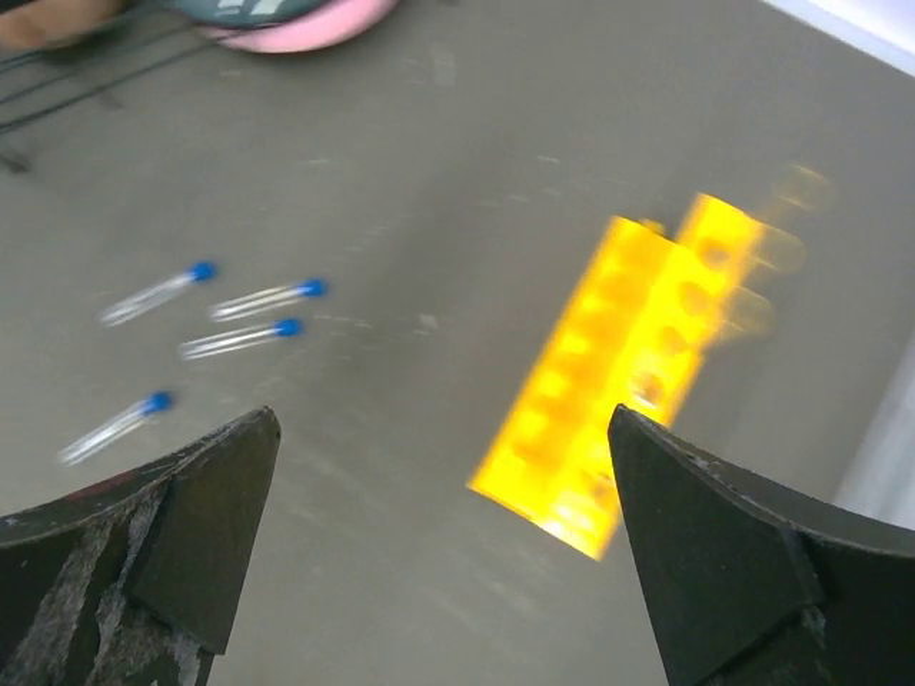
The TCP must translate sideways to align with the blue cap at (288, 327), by 123 mm to the left.
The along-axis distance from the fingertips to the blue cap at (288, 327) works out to 202 mm.
